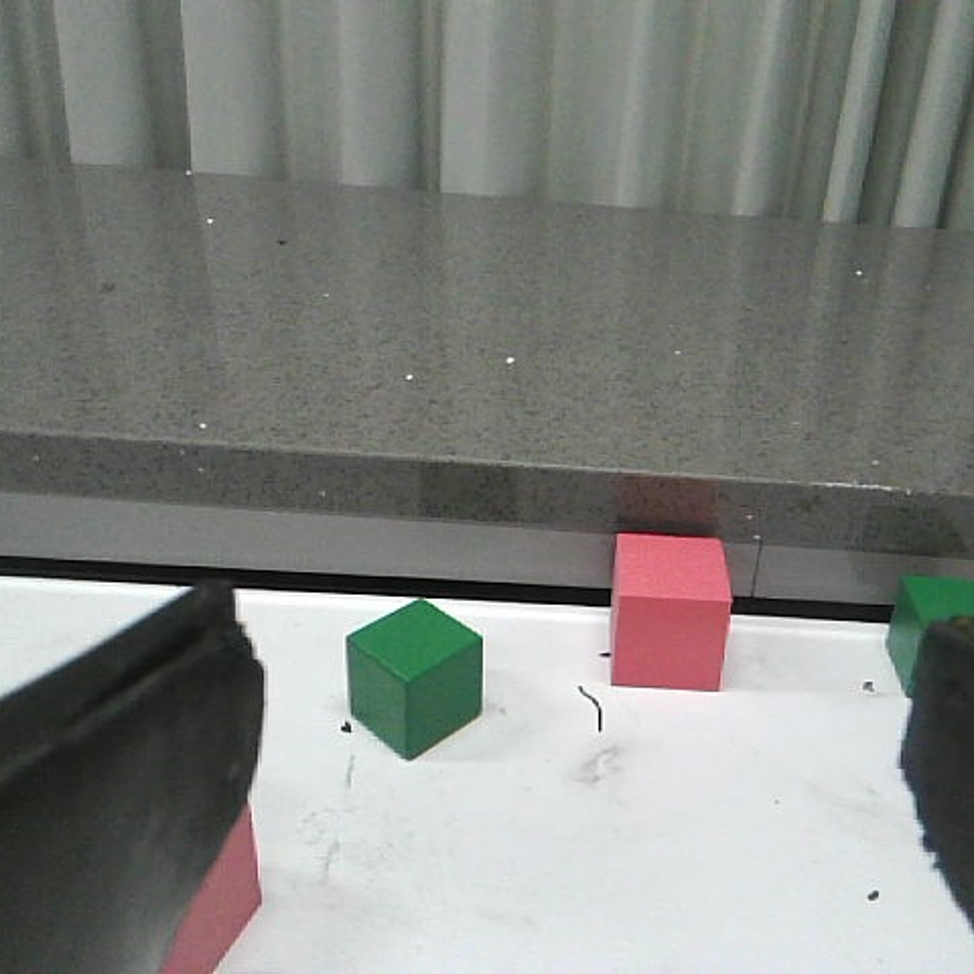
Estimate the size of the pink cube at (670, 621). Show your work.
Physical span ≈ 8.0 cm
Opposite edges: (667, 686), (674, 538)
Span in the image = sqrt((674 - 667)^2 + (686 - 538)^2) = 148 px
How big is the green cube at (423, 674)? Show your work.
Physical span ≈ 7.3 cm
Opposite edges: (351, 710), (482, 645)
Span in the image = sqrt((482 - 351)^2 + (710 - 645)^2) = 146 px
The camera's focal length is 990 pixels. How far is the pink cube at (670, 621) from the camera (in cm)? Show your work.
Depth = focal length * physical span / span in the image = 990 * 8.0 / 148 = 53.5 cm
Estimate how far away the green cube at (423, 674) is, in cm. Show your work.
Depth = focal length * physical span / span in the image = 990 * 7.3 / 146 = 49.5 cm
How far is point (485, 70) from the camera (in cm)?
106.1
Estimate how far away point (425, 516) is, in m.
0.577
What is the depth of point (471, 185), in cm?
112.5
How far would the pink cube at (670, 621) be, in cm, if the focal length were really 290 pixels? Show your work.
Depth = focal length * physical span / span in the image = 290 * 8.0 / 148 = 15.7 cm
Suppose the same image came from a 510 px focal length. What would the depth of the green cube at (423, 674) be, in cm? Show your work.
Depth = focal length * physical span / span in the image = 510 * 7.3 / 146 = 25.5 cm
